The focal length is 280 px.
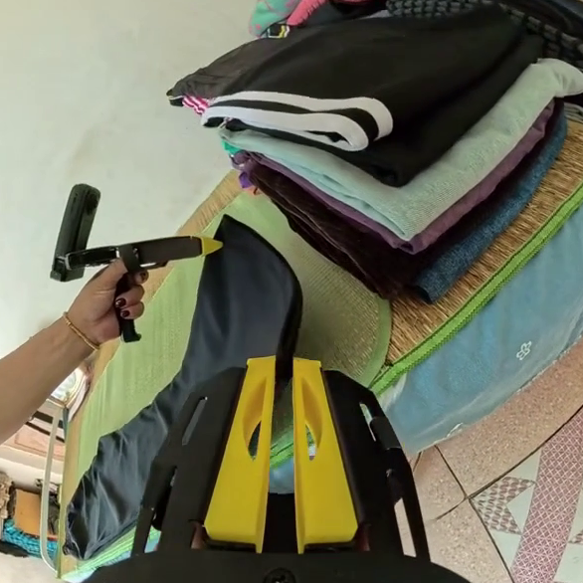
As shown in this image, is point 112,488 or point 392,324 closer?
point 392,324

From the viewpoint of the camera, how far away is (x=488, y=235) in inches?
11.39

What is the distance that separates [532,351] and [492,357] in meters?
0.079

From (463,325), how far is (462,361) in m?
0.053

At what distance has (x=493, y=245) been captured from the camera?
305mm

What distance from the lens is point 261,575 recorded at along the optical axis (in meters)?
0.033

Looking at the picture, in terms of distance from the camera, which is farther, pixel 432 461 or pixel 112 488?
pixel 432 461

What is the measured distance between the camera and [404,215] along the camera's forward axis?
0.772ft

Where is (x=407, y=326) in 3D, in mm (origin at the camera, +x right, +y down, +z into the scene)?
(146, 39, 336)

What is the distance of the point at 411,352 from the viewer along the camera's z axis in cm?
31.5

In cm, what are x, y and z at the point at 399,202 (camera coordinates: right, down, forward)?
(9.3, -8.1, 23.6)

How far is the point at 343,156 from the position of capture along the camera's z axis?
27.2cm

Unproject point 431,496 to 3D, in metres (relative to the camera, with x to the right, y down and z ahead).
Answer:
(0.490, 0.651, 0.695)

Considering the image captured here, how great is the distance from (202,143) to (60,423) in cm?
172.6

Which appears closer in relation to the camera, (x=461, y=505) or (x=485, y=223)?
(x=485, y=223)

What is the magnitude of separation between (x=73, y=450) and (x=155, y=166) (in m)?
1.370

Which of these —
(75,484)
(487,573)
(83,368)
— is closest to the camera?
(487,573)

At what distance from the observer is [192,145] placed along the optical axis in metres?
1.107

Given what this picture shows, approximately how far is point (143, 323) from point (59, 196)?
2.339 ft

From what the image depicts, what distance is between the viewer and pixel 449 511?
63.1 centimetres

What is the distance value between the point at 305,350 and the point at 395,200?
0.249m

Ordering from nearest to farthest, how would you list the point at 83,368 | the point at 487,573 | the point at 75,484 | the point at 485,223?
the point at 485,223 < the point at 487,573 < the point at 75,484 < the point at 83,368

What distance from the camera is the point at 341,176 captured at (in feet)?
0.916
